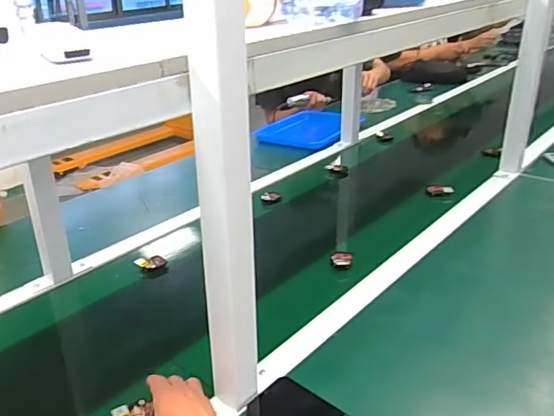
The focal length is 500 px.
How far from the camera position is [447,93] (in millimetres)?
1866

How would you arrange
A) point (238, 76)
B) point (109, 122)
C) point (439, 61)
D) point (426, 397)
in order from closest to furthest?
point (109, 122), point (238, 76), point (426, 397), point (439, 61)

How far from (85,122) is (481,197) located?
94.8cm

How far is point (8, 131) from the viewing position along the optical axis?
34.1 cm

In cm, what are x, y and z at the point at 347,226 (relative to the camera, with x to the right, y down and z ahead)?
(20.3, 5.4, 156.1)

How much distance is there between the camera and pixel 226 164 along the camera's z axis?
0.479 meters

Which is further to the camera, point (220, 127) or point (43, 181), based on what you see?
point (43, 181)

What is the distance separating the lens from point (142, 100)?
42.4 centimetres

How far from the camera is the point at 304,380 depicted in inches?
25.70

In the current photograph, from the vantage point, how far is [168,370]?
2.231ft

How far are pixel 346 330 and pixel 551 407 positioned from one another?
245 millimetres

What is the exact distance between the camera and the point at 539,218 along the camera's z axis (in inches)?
46.52

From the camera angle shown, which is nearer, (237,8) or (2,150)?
(2,150)

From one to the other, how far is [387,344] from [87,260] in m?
0.540

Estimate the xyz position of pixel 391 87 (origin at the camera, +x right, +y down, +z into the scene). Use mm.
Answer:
(485, -528, 2306)

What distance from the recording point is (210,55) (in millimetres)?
437

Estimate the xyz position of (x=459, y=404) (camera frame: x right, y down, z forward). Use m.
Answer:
(0.210, 0.231, 0.635)

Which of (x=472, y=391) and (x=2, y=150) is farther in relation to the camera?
(x=472, y=391)

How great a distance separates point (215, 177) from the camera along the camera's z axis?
487 millimetres

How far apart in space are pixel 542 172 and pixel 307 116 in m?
0.685

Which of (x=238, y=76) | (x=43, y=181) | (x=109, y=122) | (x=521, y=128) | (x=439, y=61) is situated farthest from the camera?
(x=439, y=61)

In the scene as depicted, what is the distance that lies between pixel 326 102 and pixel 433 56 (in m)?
0.818

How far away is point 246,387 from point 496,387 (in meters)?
0.301
